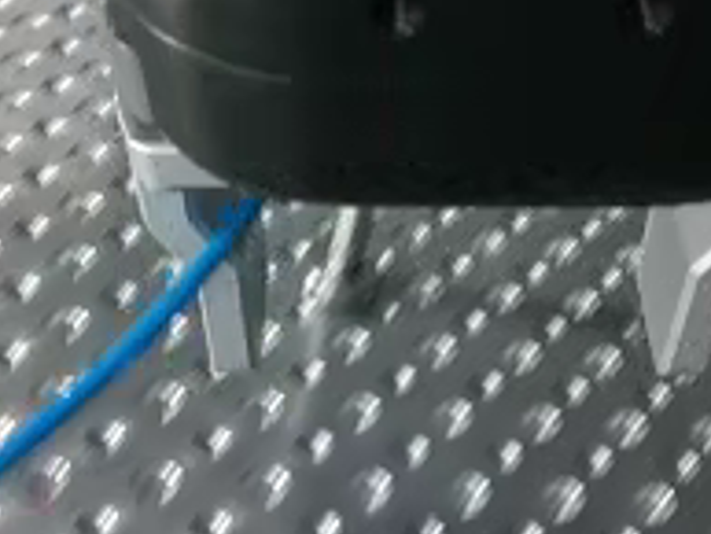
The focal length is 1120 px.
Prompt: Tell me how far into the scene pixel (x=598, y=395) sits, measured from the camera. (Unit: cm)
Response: Roughly 24.8 centimeters.

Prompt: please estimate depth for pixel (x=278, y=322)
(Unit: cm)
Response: Roughly 24.4 centimeters.

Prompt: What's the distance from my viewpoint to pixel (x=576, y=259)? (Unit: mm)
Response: Roughly 286 millimeters.

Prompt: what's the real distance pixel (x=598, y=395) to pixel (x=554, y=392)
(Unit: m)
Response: Roughly 0.010 meters.

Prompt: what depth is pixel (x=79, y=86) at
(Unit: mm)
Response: Roughly 300 millimeters.

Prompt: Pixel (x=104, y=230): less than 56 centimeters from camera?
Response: Yes.

